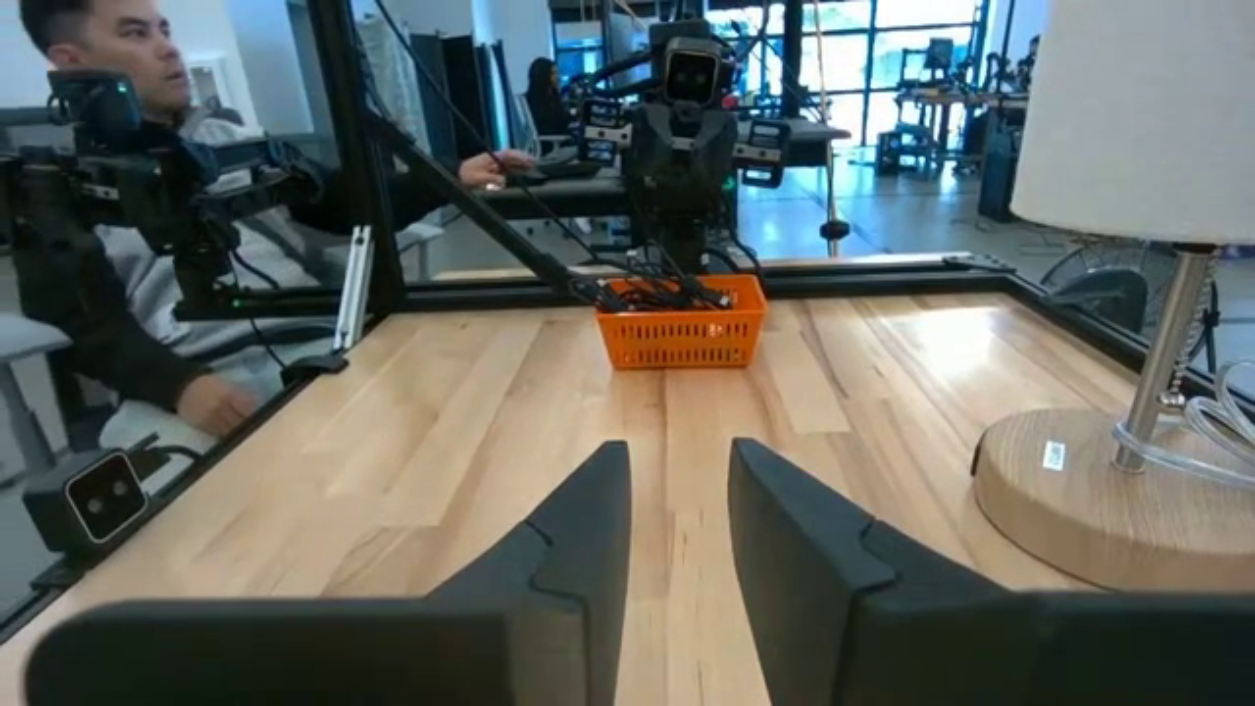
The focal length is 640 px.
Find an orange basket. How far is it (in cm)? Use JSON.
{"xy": [655, 340], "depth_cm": 56.1}
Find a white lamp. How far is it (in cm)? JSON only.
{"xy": [1140, 134], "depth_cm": 24.6}
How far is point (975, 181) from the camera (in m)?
4.881
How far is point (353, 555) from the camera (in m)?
0.362
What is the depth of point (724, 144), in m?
0.538
